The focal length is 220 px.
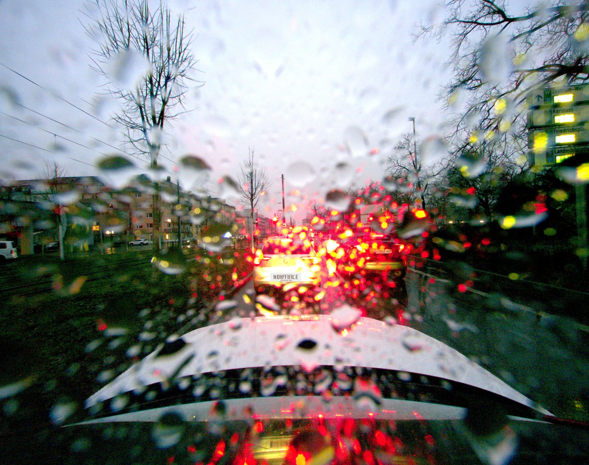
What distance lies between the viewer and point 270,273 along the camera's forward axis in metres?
5.16

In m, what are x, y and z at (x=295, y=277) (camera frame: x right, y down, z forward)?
(-0.06, 1.05, 5.12)

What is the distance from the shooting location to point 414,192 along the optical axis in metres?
14.1

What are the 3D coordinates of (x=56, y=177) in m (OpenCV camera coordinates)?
(-16.30, -3.58, 14.81)

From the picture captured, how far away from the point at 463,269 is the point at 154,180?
10743 mm

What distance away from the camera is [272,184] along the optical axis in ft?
48.3

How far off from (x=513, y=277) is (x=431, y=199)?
26.2 ft

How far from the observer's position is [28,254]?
28.6 metres

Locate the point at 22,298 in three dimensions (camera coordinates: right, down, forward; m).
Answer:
(-7.04, 1.68, 5.61)

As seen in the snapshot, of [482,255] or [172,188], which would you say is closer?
[482,255]

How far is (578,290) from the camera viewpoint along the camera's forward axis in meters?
5.09

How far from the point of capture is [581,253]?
7914mm

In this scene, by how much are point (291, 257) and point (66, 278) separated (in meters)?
9.29

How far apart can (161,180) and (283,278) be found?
3.59m

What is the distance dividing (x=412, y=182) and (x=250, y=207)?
10566 mm

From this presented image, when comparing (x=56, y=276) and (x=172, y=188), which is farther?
(x=172, y=188)

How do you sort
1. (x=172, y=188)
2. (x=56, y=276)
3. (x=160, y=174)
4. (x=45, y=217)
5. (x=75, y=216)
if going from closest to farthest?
(x=160, y=174) → (x=56, y=276) → (x=45, y=217) → (x=75, y=216) → (x=172, y=188)

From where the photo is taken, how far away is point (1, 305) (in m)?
4.91

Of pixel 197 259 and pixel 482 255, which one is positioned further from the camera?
pixel 197 259

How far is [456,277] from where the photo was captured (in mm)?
7249

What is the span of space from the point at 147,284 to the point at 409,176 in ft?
48.1

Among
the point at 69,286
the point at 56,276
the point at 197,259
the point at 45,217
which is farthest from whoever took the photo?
the point at 45,217

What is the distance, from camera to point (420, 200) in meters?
14.0
